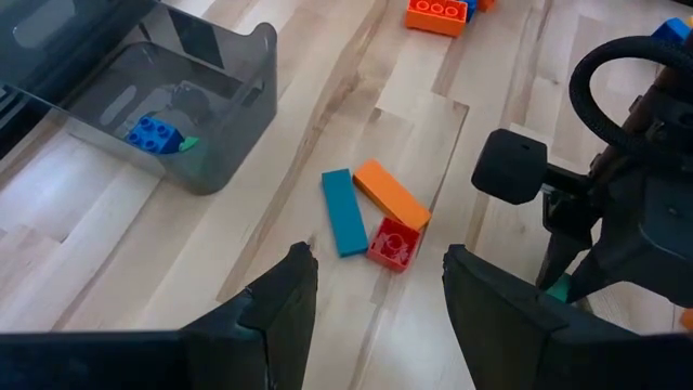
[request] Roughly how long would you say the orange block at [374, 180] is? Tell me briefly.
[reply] Estimated 0.073 m.
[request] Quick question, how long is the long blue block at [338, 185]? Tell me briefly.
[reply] My estimate is 0.073 m.
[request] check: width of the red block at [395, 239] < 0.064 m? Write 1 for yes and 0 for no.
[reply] 1
